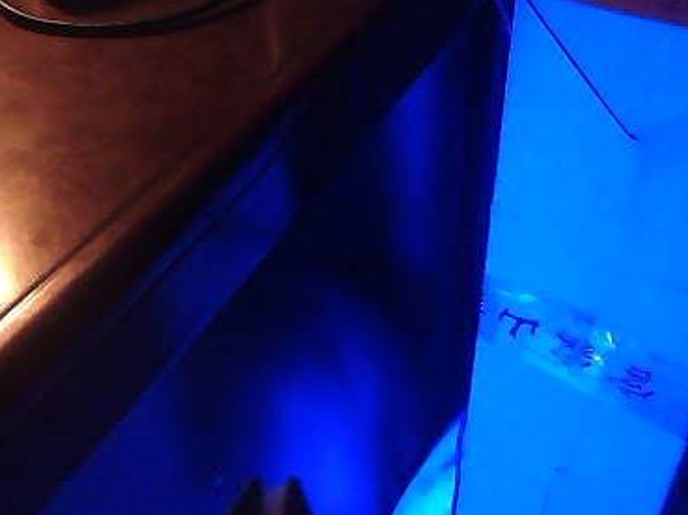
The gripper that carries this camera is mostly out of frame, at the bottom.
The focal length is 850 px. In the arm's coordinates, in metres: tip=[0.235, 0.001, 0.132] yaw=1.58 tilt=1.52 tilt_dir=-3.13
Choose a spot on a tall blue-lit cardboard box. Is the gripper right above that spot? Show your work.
Tall blue-lit cardboard box: at (642, 262)
Where the gripper would land: below the picture
Offset right in the picture: about 0.123 m
Offset up in the picture: about 0.230 m
Picture right, in the arm's axes = (cos(yaw), sin(yaw)) = (cos(1.58), sin(1.58)) = (-0.009, 1.000)
Picture up, in the arm's axes = (-sin(yaw), cos(yaw)) = (-1.000, -0.009)
Move = offset right * picture right + offset up * picture up = 0.123 * (-0.009, 1.000) + 0.230 * (-1.000, -0.009) = (-0.231, 0.121) m
Goal = tip + move = (0.235, 0.001) + (-0.231, 0.121) = (0.004, 0.122) m
Length of the move = sqrt((-0.231)^2 + 0.121^2) = 0.261 m
Lined up (within 0.02 m)? 0.261 >= 0.02, so no
